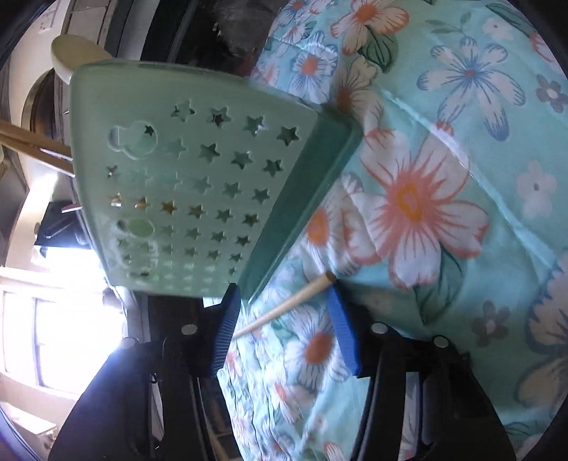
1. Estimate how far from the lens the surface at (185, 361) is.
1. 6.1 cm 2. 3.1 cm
1
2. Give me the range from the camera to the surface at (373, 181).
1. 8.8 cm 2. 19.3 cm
1
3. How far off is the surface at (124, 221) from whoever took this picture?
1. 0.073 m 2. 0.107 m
2
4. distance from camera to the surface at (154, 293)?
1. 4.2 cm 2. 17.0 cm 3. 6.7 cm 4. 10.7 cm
2
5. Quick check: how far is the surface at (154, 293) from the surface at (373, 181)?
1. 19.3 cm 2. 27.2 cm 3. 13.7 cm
1
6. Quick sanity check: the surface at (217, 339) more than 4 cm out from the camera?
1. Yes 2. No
1
